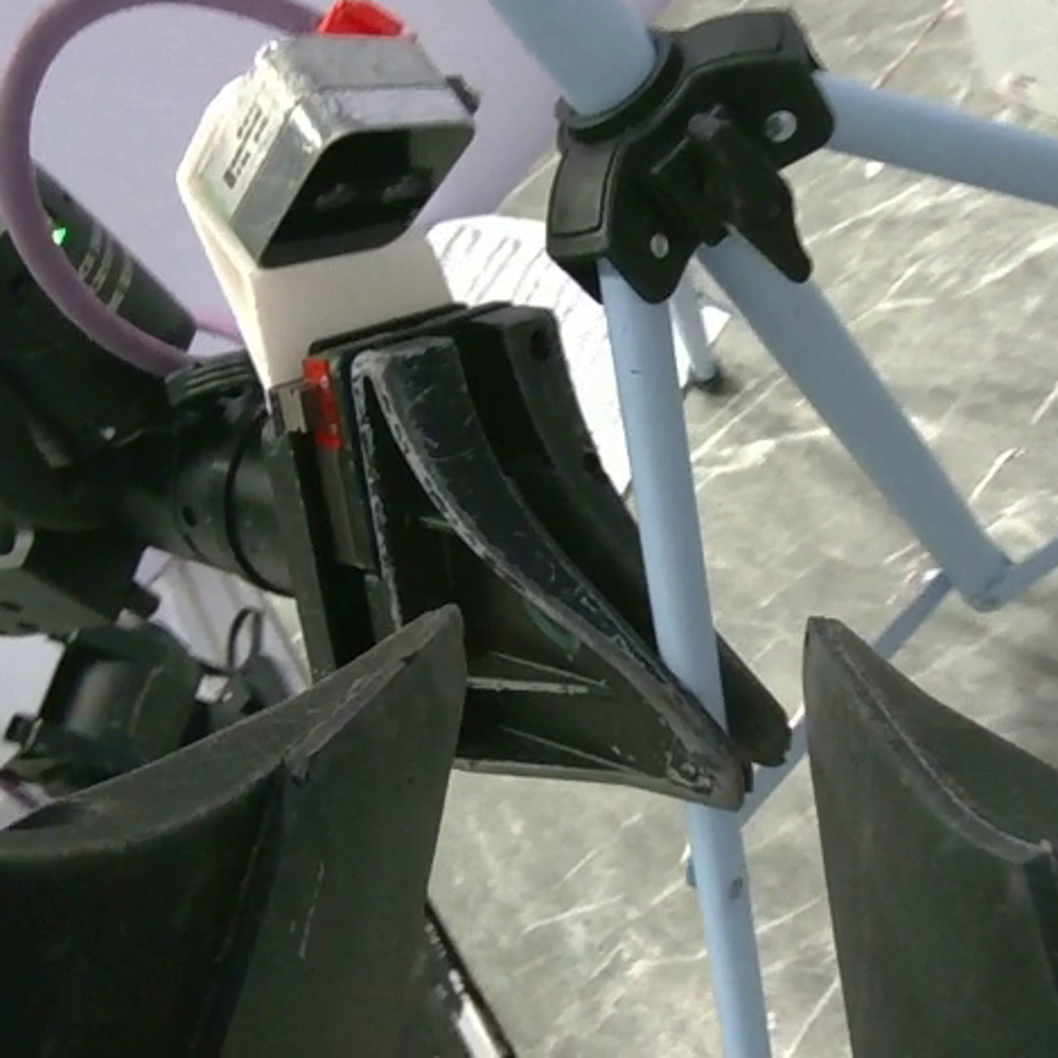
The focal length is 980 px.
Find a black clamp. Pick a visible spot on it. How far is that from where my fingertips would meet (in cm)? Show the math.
Where the fingertips would meet: pixel (629, 635), depth ≈ 14.9 cm
Black clamp: pixel (673, 161), depth ≈ 17.8 cm
Forward = object depth − fingertip depth = 17.8 − 14.9 = 2.9 cm
Right of the fingertips ≈ 0.7 cm
Down from the fingertips ≈ -8.3 cm
Distance = √(forward² + right² + down²) = √(2.9² + 0.7² + (-8.3)²) = 8.8 cm
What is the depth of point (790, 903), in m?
0.358
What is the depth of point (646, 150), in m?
0.177
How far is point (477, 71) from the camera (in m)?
0.738
